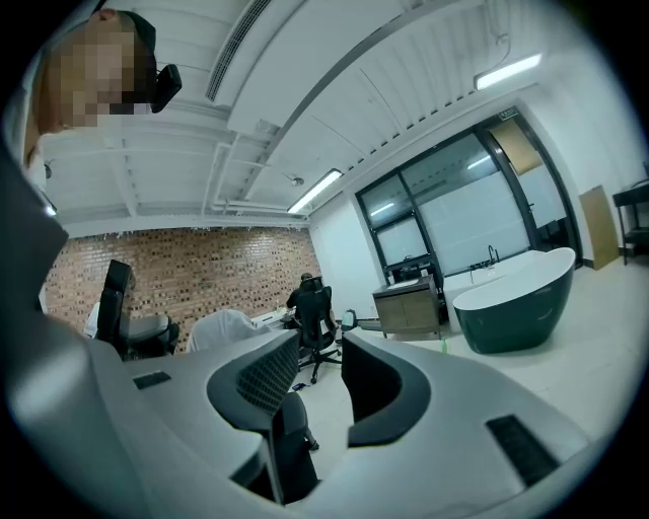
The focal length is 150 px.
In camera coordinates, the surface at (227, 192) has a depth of 2.17 metres.
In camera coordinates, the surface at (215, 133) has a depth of 1.19 metres.
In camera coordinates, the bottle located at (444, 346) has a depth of 1.11 metres.
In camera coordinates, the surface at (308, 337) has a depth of 1.57 metres.
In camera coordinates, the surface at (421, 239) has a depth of 2.31 metres.
